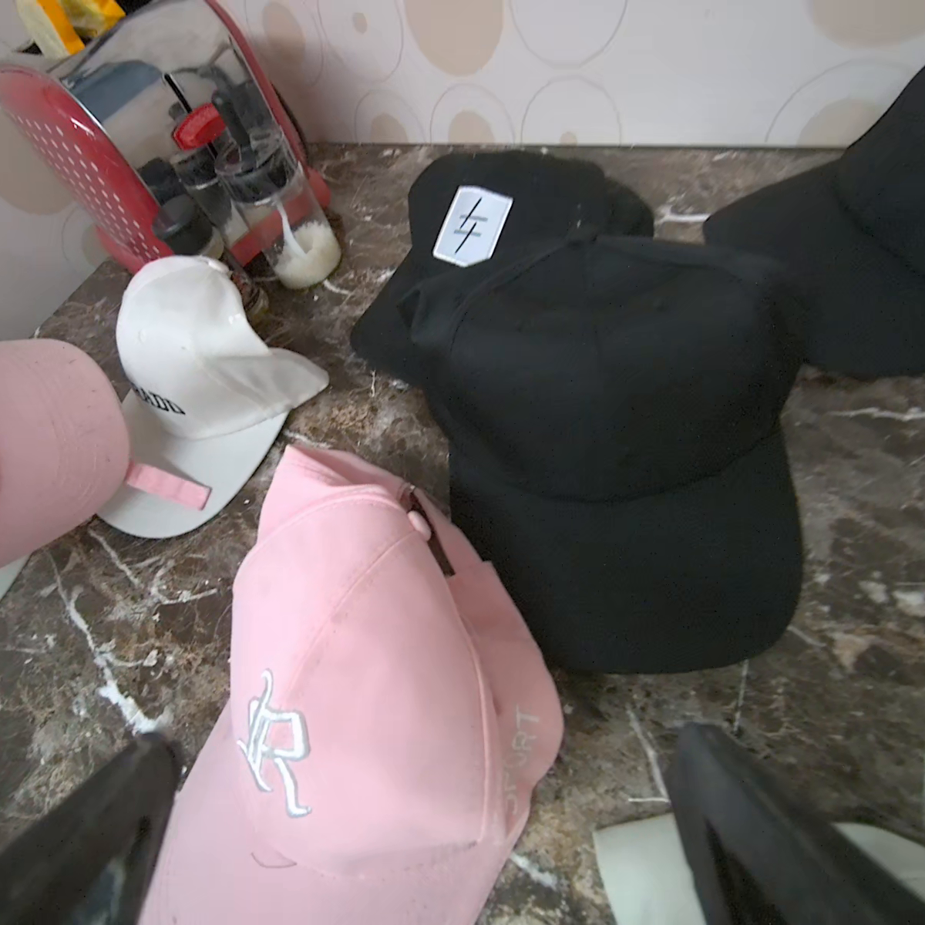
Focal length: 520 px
fingertip distance (the off-white cap near <217, 390>) (cm): 30.7
fingertip-to-white LA logo near <264, 718> lateral offset (cm): 6.5 to the left
the white LA logo near <264, 718> distance along gripper axis (cm): 7.4
